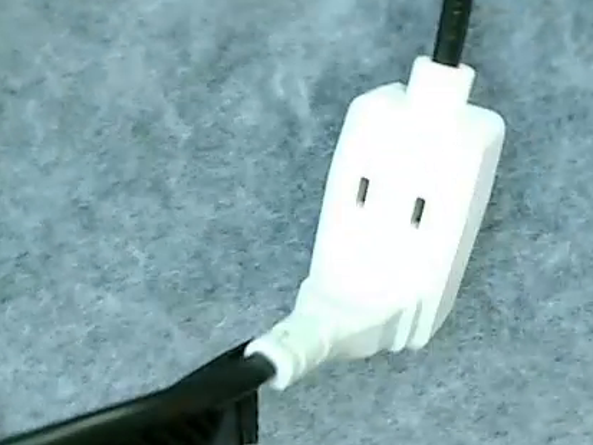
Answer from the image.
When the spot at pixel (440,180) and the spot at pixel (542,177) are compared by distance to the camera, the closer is the spot at pixel (440,180).
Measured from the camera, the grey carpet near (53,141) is 0.14 metres away.
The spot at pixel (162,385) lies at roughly 0.18 metres from the camera.
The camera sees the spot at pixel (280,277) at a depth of 0.16 metres.
